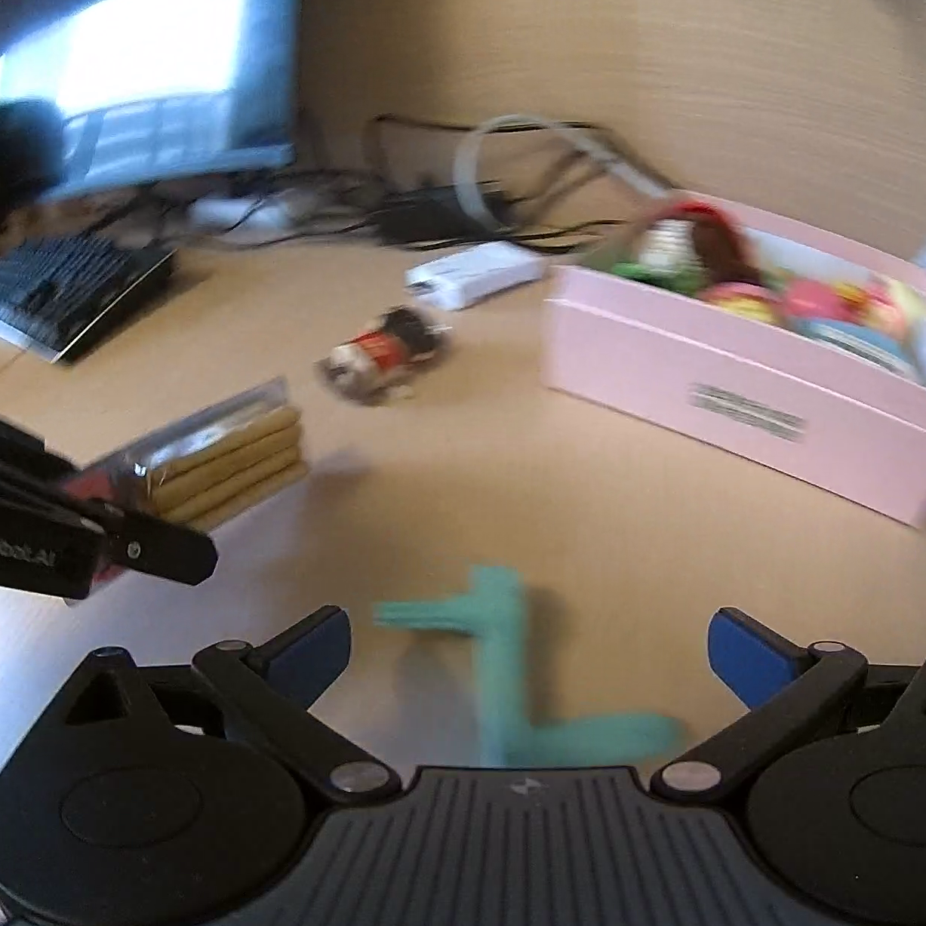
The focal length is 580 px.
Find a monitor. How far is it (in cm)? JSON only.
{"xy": [167, 72], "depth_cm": 34.4}
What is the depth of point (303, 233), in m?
0.472
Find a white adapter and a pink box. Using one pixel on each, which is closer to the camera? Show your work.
White adapter: pixel (452, 283), depth ≈ 35.1 cm
Pink box: pixel (771, 395), depth ≈ 23.2 cm
Depths: 23.2 < 35.1
Closer to the camera: pink box
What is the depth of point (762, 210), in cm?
38.7
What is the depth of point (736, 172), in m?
0.378
